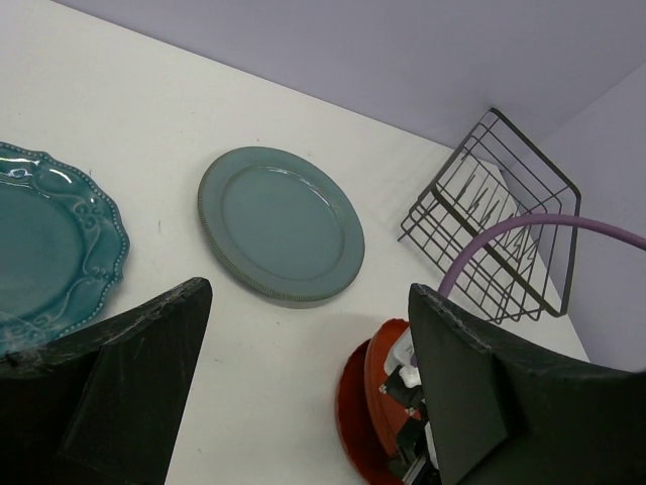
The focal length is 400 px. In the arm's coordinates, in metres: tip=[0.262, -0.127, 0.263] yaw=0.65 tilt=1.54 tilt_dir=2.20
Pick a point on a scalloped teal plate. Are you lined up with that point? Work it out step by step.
Scalloped teal plate: at (64, 237)
Spot straight below the gripper: (159, 426)
Offset right in the image ≈ -0.120 m
Offset up in the image ≈ 0.138 m
Image right, in the arm's axes = (cos(yaw), sin(yaw)) = (cos(0.65), sin(0.65)) = (0.796, 0.605)
Image up, in the arm's axes = (-sin(yaw), cos(yaw)) = (-0.605, 0.796)
Move = offset right × image right + offset up × image up = -0.120 × (0.796, 0.605) + 0.138 × (-0.605, 0.796) = (-0.179, 0.037) m
Target = tip + move = (0.262, -0.127) + (-0.179, 0.037) = (0.083, -0.090) m
Distance to move = √((-0.179)² + 0.037²) = 0.183 m
Lined up (within 0.02 m)? 0.183 ≥ 0.02, so no
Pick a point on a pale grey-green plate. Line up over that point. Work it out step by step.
Pale grey-green plate: at (281, 224)
Spot straight below the gripper: (159, 426)
Offset right in the image ≈ 0.081 m
Offset up in the image ≈ 0.237 m
Image right, in the arm's axes = (cos(yaw), sin(yaw)) = (cos(0.65), sin(0.65)) = (0.796, 0.605)
Image up, in the arm's axes = (-sin(yaw), cos(yaw)) = (-0.605, 0.796)
Move = offset right × image right + offset up × image up = 0.081 × (0.796, 0.605) + 0.237 × (-0.605, 0.796) = (-0.079, 0.238) m
Target = tip + move = (0.262, -0.127) + (-0.079, 0.238) = (0.183, 0.111) m
Distance to move = √((-0.079)² + 0.238²) = 0.251 m
Already lined up (within 0.02 m)? 0.251 ≥ 0.02, so no
